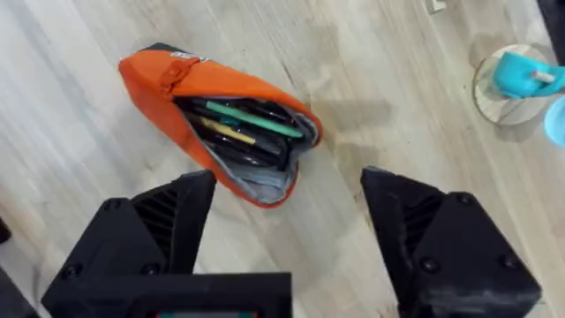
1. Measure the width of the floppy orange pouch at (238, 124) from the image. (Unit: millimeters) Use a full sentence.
For the floppy orange pouch at (238, 124), the width is 102 mm.
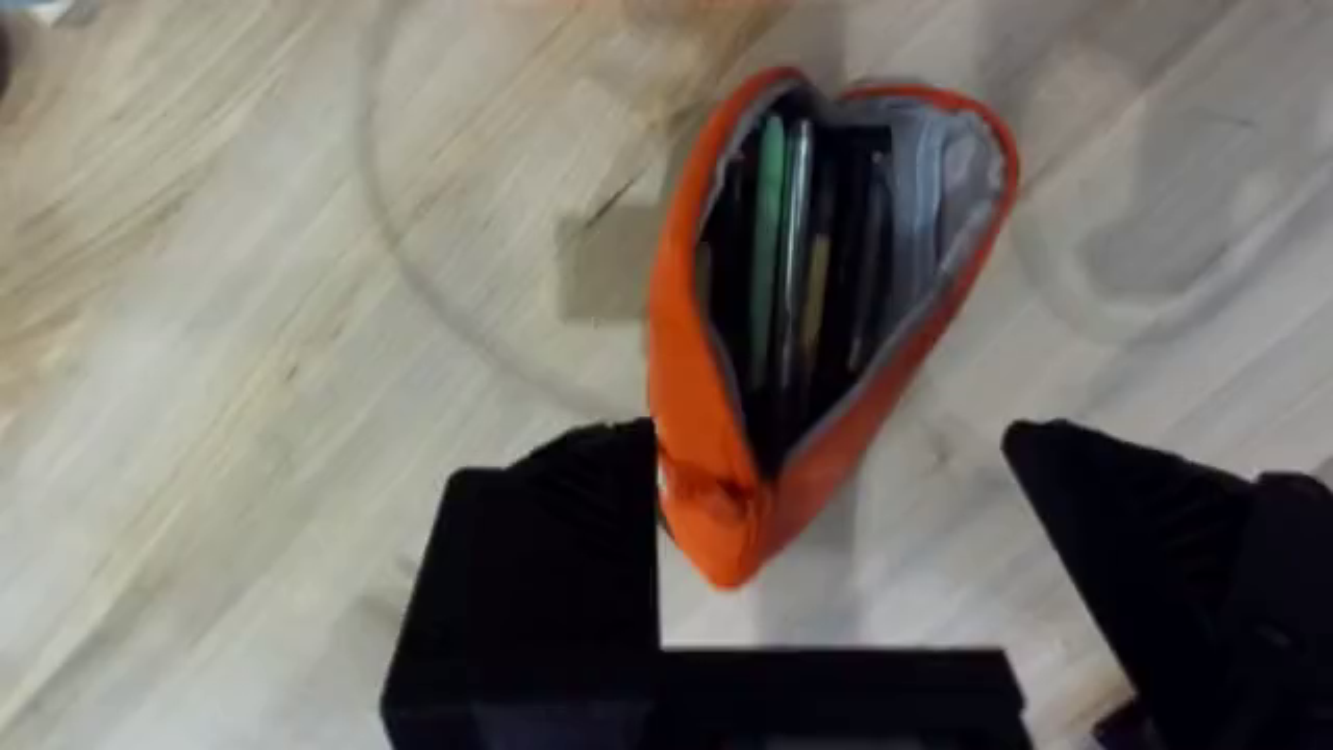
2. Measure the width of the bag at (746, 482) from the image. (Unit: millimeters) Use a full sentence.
For the bag at (746, 482), the width is 109 mm.
